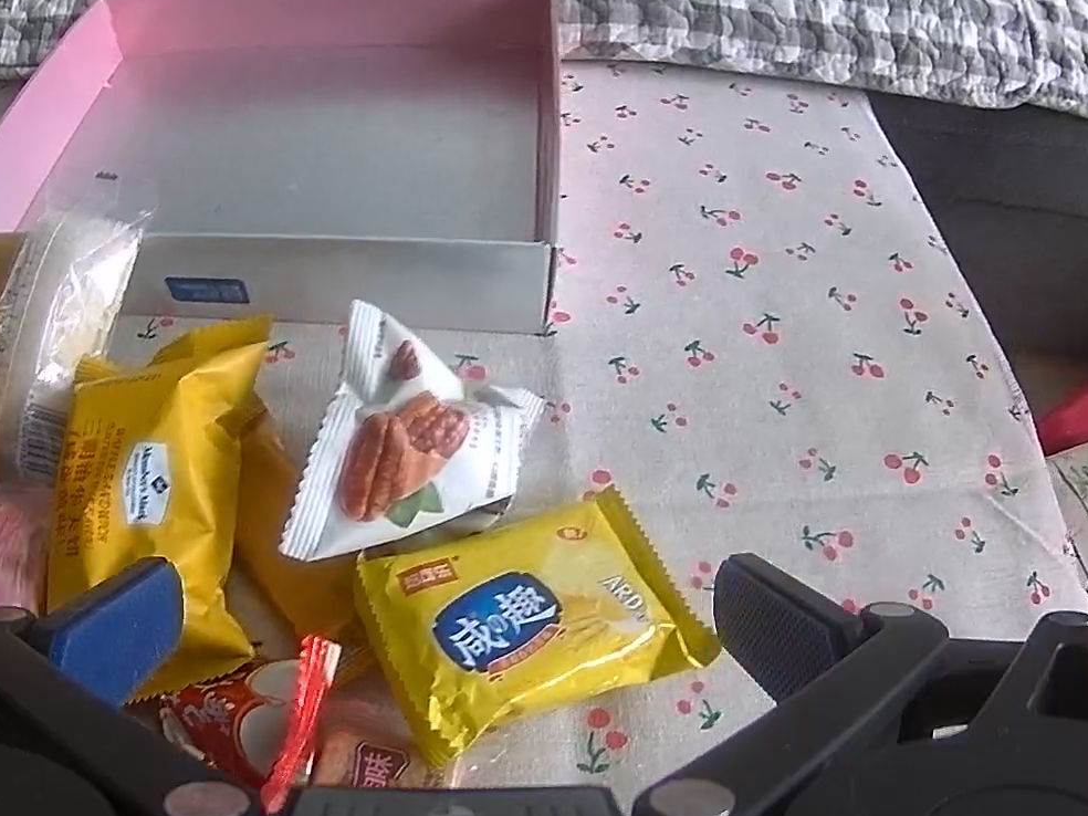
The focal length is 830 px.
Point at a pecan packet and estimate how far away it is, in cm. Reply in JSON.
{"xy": [414, 450], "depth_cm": 21.1}
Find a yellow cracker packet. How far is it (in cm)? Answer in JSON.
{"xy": [550, 610], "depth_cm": 20.4}
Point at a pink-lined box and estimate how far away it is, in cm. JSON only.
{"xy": [310, 146], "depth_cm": 37.1}
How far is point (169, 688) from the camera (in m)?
0.192
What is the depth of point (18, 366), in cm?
24.9
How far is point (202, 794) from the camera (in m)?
0.058
